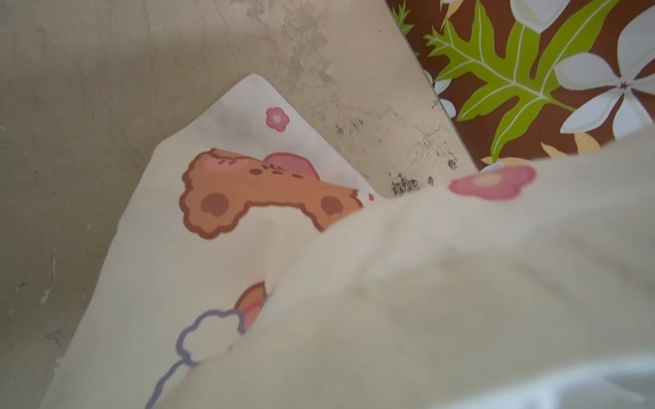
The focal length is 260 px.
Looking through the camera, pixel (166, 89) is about 22.9 cm away.
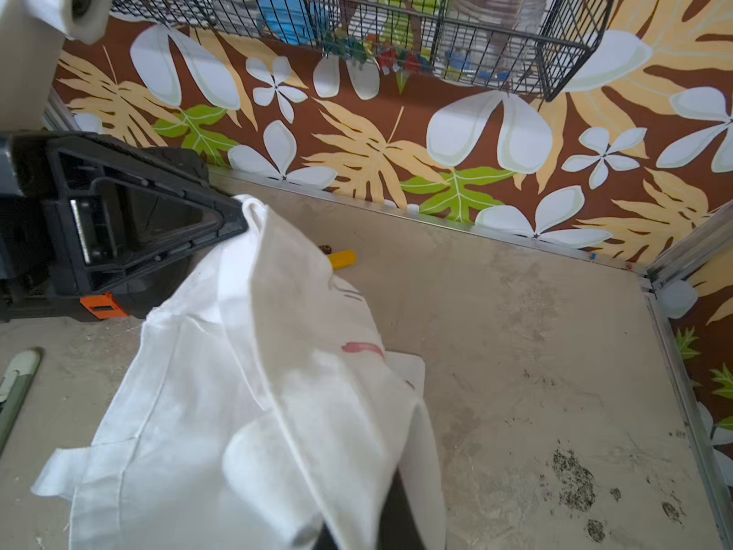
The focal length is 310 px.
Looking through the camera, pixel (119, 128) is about 63.0 cm away.
